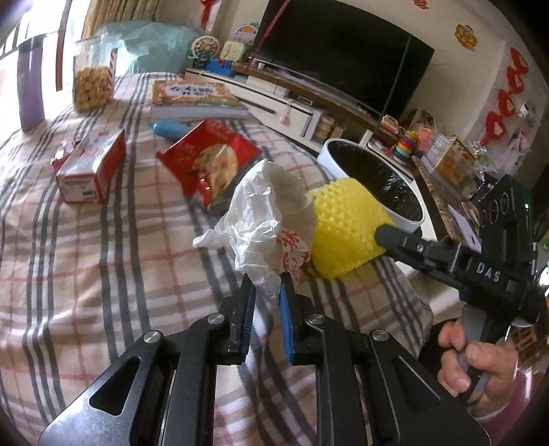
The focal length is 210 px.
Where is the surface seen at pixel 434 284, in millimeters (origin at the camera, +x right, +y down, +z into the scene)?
(778, 269, 705)

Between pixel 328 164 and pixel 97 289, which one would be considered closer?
pixel 97 289

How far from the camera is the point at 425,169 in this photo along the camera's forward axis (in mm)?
770

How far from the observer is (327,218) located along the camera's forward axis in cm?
15.7

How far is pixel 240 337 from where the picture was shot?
70 millimetres

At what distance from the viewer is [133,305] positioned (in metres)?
0.11

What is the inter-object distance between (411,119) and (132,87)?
1645 millimetres

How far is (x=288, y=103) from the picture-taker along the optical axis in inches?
48.53

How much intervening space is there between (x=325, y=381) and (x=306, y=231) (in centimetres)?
9.0

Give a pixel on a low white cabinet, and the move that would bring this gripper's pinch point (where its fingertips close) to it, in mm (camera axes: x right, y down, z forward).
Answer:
[275, 92], offset (74, -965, 1136)

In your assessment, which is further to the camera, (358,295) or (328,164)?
(328,164)

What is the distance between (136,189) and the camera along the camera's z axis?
6.48 inches

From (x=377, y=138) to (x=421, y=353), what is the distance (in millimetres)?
1379

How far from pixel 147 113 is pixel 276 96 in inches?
48.28

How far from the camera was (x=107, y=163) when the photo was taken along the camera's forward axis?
5.78 inches

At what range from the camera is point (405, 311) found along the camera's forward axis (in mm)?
163

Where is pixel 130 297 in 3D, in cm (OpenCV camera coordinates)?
(-8.8, 4.7, 11.3)

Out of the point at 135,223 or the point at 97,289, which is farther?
the point at 135,223
